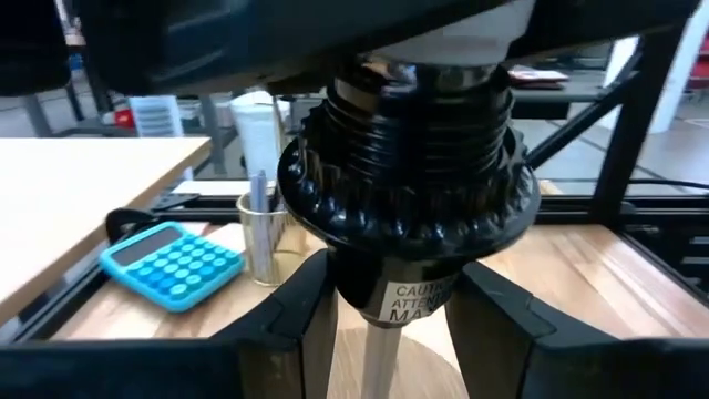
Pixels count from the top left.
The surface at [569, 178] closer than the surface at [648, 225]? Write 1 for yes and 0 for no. 0
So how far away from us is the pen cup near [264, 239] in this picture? 0.442 metres
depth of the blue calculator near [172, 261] 0.443 metres
